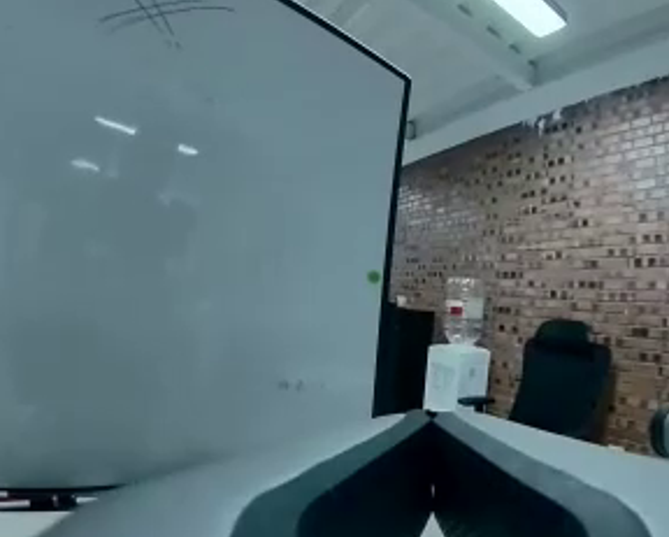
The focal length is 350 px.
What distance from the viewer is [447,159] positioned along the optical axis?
288.4cm

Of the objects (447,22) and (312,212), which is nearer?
(312,212)

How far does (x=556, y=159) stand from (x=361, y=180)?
182.3cm

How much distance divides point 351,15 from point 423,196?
5.678 feet

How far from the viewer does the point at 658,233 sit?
1.269 m

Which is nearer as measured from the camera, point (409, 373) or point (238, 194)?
point (238, 194)

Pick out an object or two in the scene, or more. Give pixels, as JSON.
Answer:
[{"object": "board", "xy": [36, 235]}]

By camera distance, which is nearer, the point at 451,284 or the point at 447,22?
the point at 447,22

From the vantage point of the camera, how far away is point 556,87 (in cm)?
188.1

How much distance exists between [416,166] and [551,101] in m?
1.532

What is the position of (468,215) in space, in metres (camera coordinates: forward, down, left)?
(2.578, -0.420, -1.031)

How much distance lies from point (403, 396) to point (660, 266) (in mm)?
1861

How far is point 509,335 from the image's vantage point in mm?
2100

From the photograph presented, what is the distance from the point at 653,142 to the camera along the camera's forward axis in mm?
1288

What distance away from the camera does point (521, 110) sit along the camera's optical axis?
215.6 centimetres

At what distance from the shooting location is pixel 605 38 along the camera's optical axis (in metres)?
1.506

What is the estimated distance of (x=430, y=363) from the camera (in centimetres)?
217.6

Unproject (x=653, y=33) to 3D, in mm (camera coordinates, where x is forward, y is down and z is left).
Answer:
(1234, -1403, -1777)
